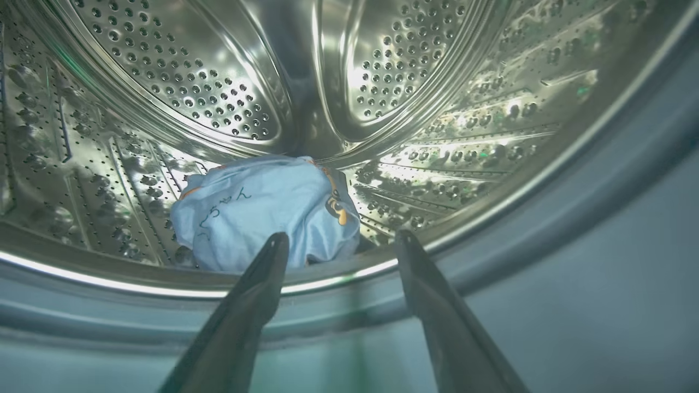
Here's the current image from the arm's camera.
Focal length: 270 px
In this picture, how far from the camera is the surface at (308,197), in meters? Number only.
0.180
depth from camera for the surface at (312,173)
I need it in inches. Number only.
7.4
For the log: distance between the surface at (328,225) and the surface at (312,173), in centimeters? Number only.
3.8
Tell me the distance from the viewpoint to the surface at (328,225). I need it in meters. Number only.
0.177
